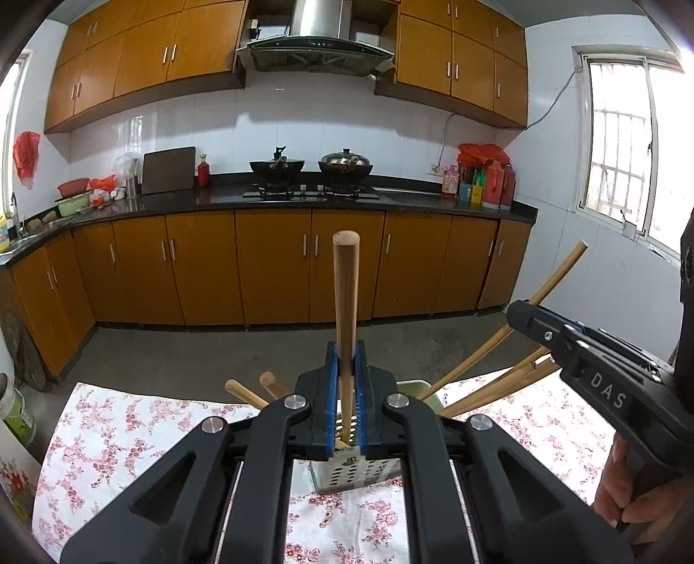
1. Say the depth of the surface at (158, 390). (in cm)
95.4 centimetres
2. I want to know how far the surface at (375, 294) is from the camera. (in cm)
151.6 centimetres
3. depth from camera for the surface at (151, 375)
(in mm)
1020 millimetres
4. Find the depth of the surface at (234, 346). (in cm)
133.6 centimetres
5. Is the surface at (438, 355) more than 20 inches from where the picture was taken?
yes
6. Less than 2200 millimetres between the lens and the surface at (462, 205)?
yes
